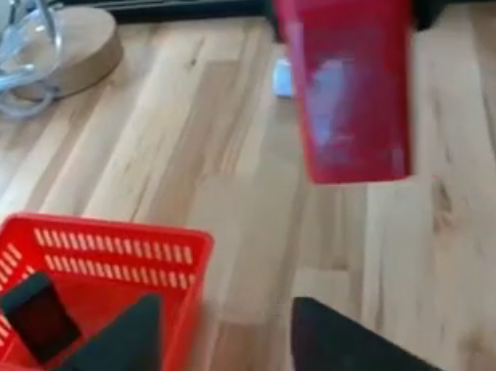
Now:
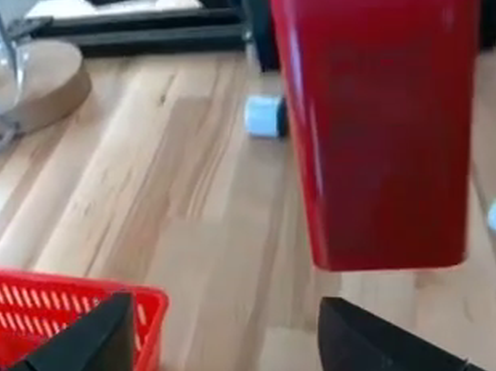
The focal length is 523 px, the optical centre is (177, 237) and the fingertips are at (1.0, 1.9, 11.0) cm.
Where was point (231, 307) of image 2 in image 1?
[265, 250]
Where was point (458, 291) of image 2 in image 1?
[472, 234]
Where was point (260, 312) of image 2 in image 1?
[291, 255]
